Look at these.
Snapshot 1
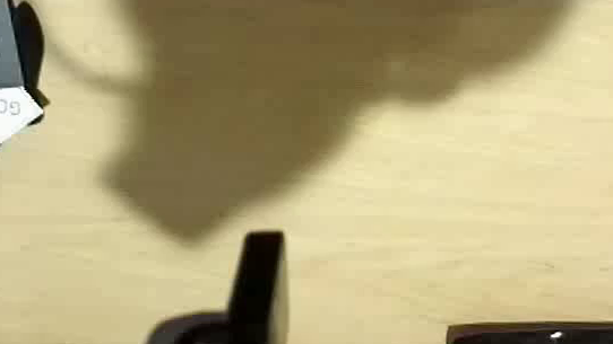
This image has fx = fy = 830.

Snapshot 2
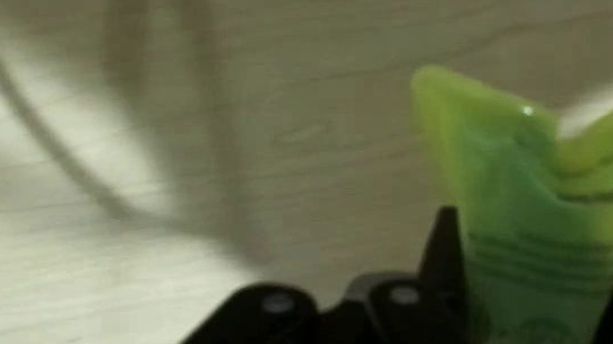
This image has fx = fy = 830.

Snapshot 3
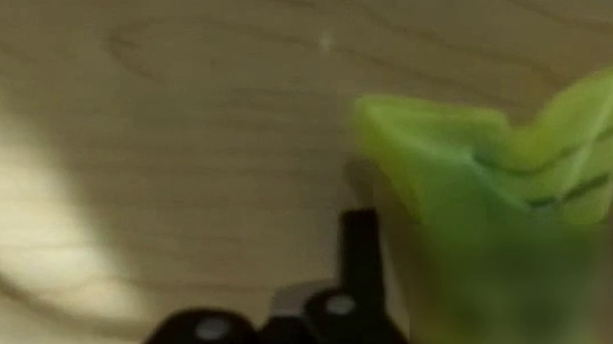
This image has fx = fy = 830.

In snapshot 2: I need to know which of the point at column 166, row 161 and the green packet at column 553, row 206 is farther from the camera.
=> point at column 166, row 161
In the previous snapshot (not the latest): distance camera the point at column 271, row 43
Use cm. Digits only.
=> 24.0
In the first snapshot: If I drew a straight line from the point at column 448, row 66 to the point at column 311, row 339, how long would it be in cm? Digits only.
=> 23.8
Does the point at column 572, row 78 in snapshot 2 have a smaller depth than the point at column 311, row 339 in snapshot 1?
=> yep
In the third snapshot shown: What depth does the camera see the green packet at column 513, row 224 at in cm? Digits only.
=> 14.1
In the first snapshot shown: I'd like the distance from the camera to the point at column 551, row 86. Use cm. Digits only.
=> 49.6
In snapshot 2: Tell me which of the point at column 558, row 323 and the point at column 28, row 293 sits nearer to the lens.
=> point at column 558, row 323
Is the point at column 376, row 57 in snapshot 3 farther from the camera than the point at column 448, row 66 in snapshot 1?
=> nope
